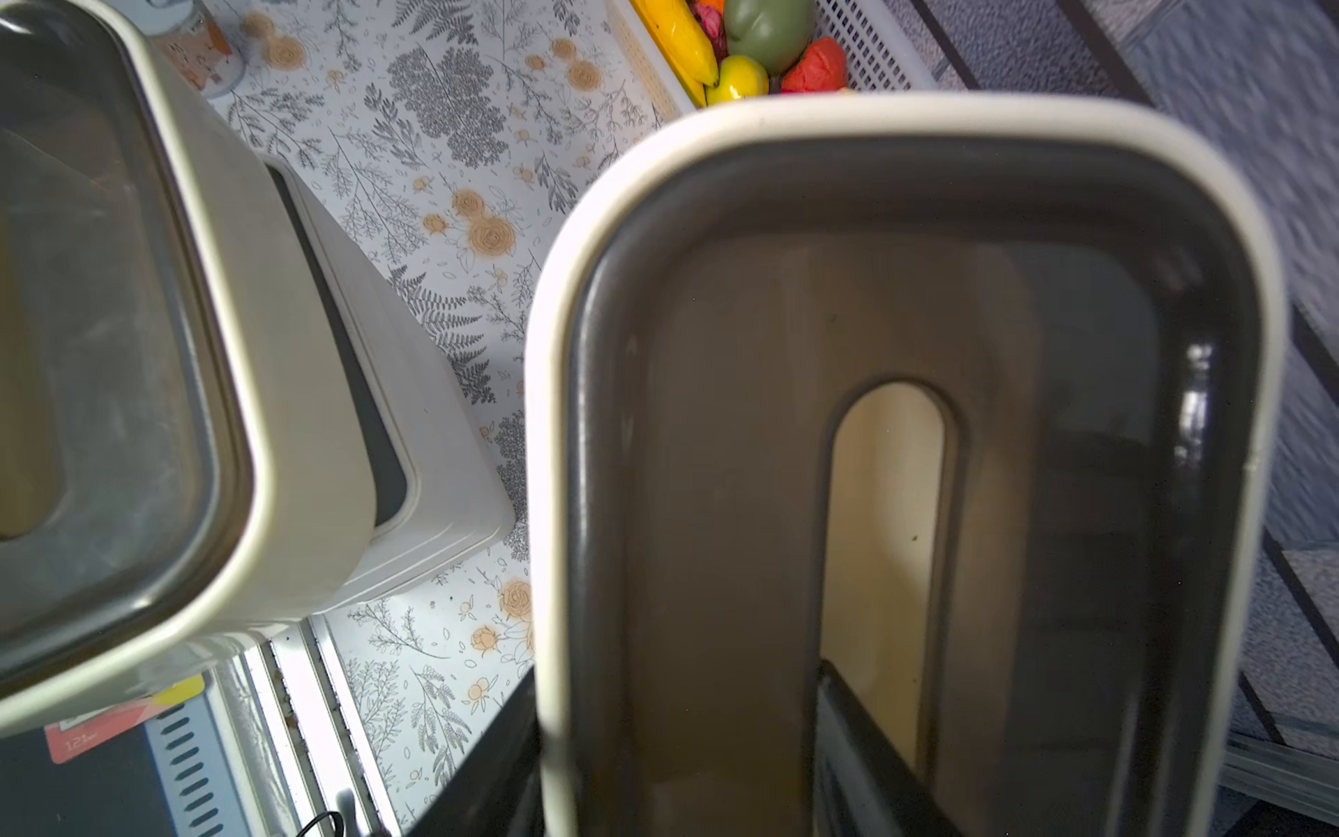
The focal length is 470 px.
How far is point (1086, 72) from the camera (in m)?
0.41
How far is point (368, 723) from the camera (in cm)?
37.5
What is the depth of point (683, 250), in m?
0.07
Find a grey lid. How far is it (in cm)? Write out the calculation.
Position in the image: (123, 446)
Edges: (124, 55), (124, 639)
Span in the image = 639 − 55 = 584 px
Physical span ≈ 14.7 cm
Depth = focal length × physical span / span in the image = 470 × 14.7 / 584 = 11.8 cm
